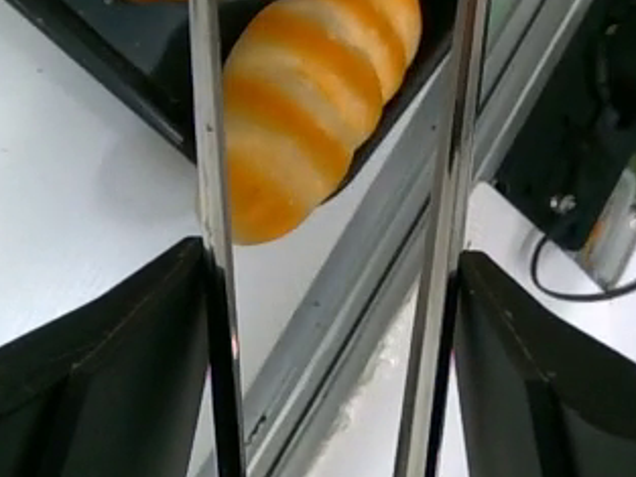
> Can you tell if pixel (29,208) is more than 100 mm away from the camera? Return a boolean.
True
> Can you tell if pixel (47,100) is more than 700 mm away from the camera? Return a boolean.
False
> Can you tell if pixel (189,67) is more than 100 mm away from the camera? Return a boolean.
True
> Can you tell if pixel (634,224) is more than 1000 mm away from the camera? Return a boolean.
False
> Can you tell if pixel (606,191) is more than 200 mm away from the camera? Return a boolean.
True
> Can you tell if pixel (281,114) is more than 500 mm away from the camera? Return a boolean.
False
